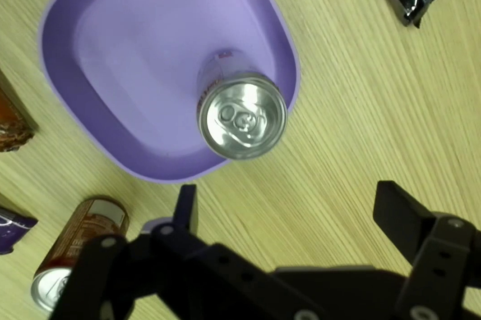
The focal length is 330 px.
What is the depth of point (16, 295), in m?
0.39
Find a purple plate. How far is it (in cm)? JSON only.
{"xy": [126, 48], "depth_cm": 28.0}
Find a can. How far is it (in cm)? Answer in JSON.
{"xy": [100, 217], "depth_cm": 30.7}
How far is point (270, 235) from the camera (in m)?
0.38
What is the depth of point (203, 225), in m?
0.37
